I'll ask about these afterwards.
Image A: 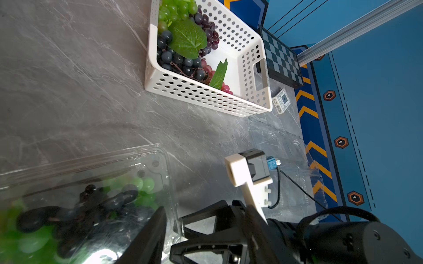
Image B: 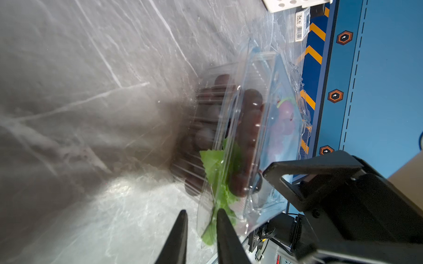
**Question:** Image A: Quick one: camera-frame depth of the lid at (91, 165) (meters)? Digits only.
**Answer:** 0.200

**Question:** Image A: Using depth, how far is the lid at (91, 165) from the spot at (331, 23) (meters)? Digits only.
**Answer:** 0.878

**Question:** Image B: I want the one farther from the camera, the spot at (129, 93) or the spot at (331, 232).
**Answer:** spot at (331, 232)

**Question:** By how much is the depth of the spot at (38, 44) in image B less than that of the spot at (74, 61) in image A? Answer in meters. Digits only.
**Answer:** 0.148

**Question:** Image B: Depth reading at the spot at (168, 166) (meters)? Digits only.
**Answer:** 0.135

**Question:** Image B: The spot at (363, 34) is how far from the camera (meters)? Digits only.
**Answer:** 0.551

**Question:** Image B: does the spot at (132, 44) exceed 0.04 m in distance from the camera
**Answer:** Yes.

